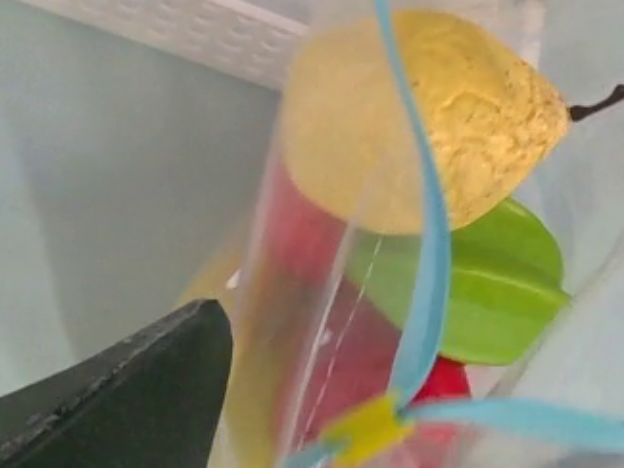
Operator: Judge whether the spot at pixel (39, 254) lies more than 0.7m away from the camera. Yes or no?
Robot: No.
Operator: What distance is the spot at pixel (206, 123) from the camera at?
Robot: Its depth is about 0.414m.
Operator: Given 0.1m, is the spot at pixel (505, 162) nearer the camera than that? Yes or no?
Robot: No.
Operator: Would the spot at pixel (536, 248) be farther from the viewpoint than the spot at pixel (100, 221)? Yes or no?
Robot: No.
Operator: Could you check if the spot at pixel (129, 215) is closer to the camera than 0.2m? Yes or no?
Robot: No.
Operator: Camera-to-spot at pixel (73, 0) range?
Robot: I'd say 0.384m.
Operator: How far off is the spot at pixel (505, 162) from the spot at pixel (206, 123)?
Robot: Just about 0.205m.
